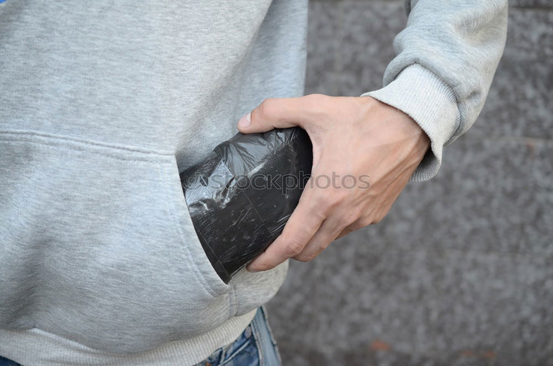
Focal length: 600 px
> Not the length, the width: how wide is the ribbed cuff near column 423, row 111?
8.8 centimetres
